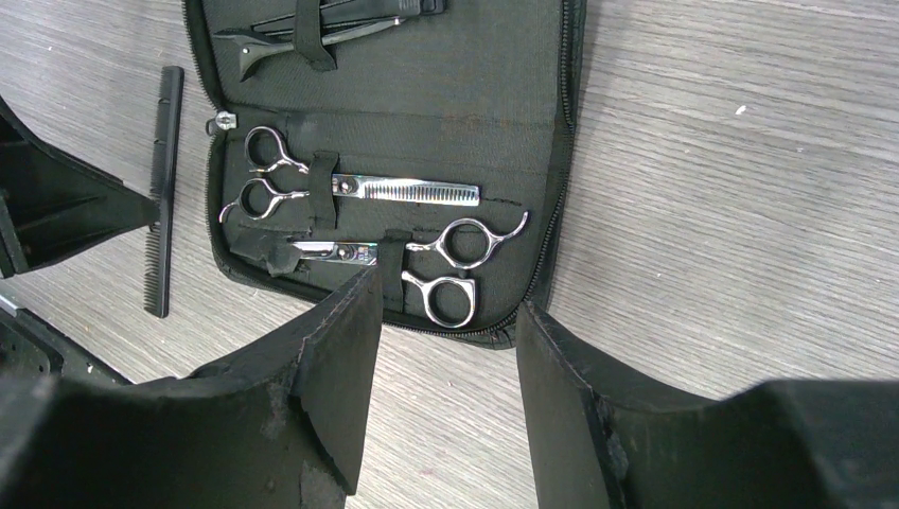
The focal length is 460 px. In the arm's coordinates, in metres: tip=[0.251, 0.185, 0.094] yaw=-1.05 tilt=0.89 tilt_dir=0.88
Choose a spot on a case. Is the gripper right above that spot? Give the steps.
Case: at (435, 100)
Where the gripper would land: (507, 283)
Gap right in the picture ≈ -0.035 m
Gap up in the picture ≈ 0.087 m
Picture right, in the arm's axes = (cos(yaw), sin(yaw)) = (cos(-1.05), sin(-1.05)) = (0.498, -0.867)
Picture up, in the arm's axes = (-sin(yaw), cos(yaw)) = (0.867, 0.498)
Move = gap right * picture right + gap up * picture up = -0.035 * (0.498, -0.867) + 0.087 * (0.867, 0.498) = (0.058, 0.074) m
Goal = tip + move = (0.251, 0.185) + (0.058, 0.074) = (0.309, 0.259) m
Distance to move = sqrt(0.058^2 + 0.074^2) = 0.094 m
Lined up (within 0.02 m)? 0.094 >= 0.02, so no
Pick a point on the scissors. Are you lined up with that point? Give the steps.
Scissors: at (357, 253)
Where the gripper would land: (507, 283)
Gap right in the picture ≈ -0.081 m
Gap up in the picture ≈ 0.012 m
Picture right, in the arm's axes = (cos(yaw), sin(yaw)) = (cos(-1.05), sin(-1.05)) = (0.498, -0.867)
Picture up, in the arm's axes = (-sin(yaw), cos(yaw)) = (0.867, 0.498)
Move = gap right * picture right + gap up * picture up = -0.081 * (0.498, -0.867) + 0.012 * (0.867, 0.498) = (-0.030, 0.076) m
Goal = tip + move = (0.251, 0.185) + (-0.030, 0.076) = (0.221, 0.261) m
Distance to move = sqrt((-0.030)^2 + 0.076^2) = 0.082 m
Lined up (within 0.02 m)? 0.082 >= 0.02, so no
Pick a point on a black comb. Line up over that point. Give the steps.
Black comb: at (173, 73)
Where the gripper would land: (507, 283)
Gap right in the picture ≈ -0.228 m
Gap up in the picture ≈ 0.126 m
Picture right, in the arm's axes = (cos(yaw), sin(yaw)) = (cos(-1.05), sin(-1.05)) = (0.498, -0.867)
Picture up, in the arm's axes = (-sin(yaw), cos(yaw)) = (0.867, 0.498)
Move = gap right * picture right + gap up * picture up = -0.228 * (0.498, -0.867) + 0.126 * (0.867, 0.498) = (-0.004, 0.260) m
Goal = tip + move = (0.251, 0.185) + (-0.004, 0.260) = (0.247, 0.445) m
Distance to move = sqrt((-0.004)^2 + 0.260^2) = 0.260 m
Lined up already (within 0.02 m)? 0.260 >= 0.02, so no
